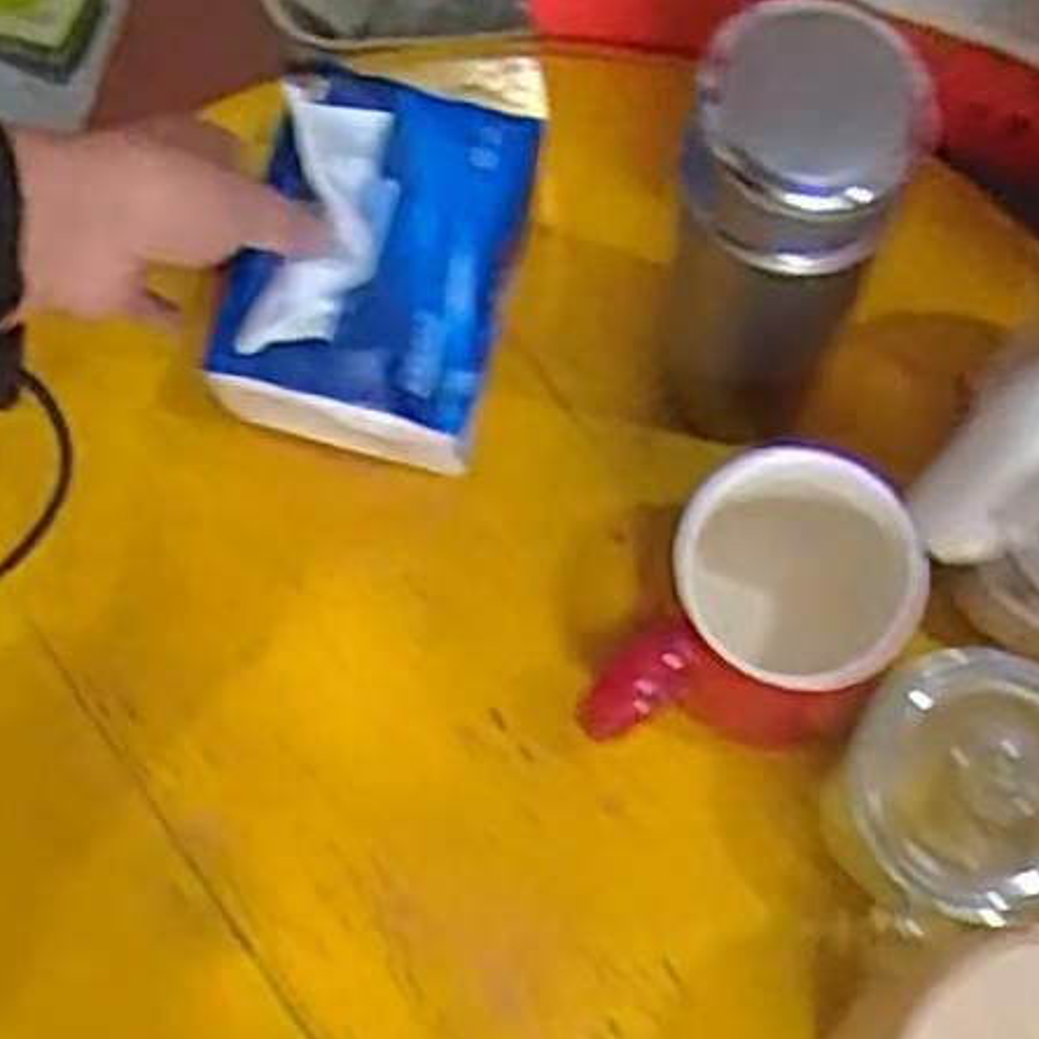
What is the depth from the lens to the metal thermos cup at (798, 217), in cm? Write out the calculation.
Edge pixels: (868, 10), (672, 420)
Physical size across the line of sight ≈ 15.7 cm
Apparent size = √((868 - 672)² + (420 - 10)²) = 454 px
Focal length ≈ 1570 px
Depth = focal length · physical size / apparent size = 1570 · 15.7 / 454 = 54.3 cm
